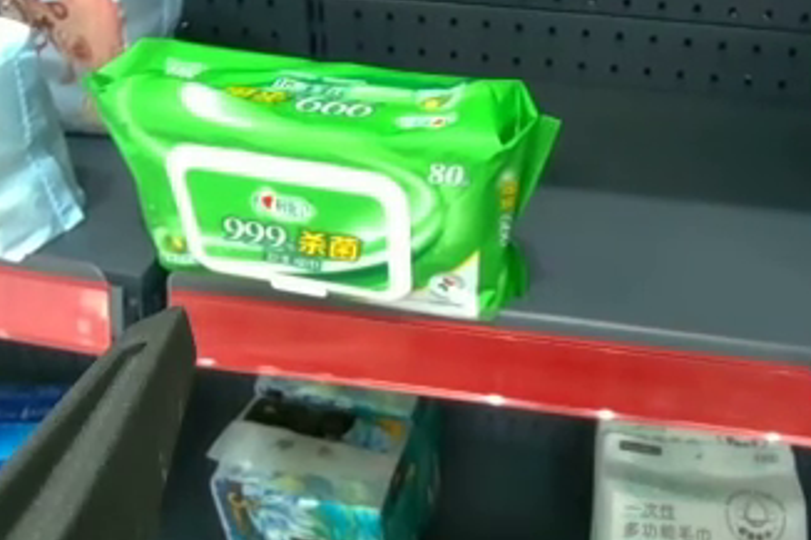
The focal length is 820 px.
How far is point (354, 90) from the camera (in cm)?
37.0
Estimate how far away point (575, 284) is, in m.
0.431
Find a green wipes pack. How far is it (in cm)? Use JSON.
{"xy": [327, 167], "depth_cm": 35.2}
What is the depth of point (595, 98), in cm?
58.0
